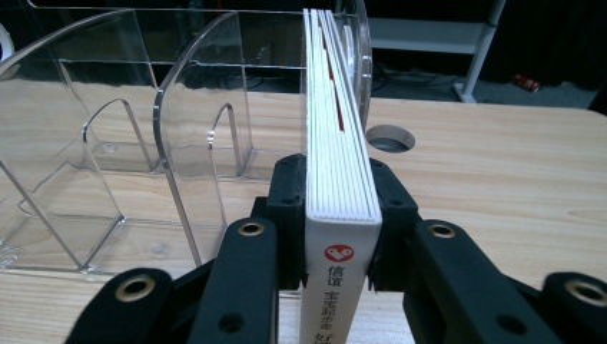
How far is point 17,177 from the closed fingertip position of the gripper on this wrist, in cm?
14.8

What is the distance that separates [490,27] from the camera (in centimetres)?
143.7

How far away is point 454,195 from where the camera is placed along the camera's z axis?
256mm

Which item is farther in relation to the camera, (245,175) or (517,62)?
(517,62)

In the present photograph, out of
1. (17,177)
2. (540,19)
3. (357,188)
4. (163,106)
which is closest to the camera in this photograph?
(357,188)

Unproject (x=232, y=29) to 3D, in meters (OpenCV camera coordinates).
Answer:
(-0.048, -0.097, 0.211)

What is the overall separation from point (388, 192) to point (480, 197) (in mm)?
212

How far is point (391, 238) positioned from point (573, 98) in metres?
2.209

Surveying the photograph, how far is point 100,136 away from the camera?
318mm

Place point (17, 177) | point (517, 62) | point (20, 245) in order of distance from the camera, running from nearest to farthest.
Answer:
point (17, 177) < point (20, 245) < point (517, 62)

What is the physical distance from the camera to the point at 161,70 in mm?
259

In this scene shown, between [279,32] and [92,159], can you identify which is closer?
[92,159]

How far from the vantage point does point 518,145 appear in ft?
1.009

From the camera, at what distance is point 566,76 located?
5.713 ft

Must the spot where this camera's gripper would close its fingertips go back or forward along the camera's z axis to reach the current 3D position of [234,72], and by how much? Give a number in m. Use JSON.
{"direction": "forward", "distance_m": 0.113}

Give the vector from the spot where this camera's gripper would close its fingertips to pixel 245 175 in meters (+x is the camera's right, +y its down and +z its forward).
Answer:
(-0.059, -0.003, 0.159)

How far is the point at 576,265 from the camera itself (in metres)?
0.206

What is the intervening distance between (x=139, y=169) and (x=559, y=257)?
332mm

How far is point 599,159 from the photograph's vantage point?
0.291m

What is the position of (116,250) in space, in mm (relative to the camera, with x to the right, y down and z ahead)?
(-128, 54, 213)

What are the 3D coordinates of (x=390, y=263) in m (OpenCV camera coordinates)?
(0.022, 0.023, 0.079)

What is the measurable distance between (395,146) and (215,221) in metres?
0.204

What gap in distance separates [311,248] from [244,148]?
200mm

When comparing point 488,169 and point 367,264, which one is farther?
point 488,169

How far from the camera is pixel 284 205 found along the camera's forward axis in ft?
0.251

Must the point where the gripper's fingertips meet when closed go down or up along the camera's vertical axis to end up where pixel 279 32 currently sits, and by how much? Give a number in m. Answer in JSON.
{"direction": "up", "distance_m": 0.106}

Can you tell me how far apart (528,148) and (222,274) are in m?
0.344
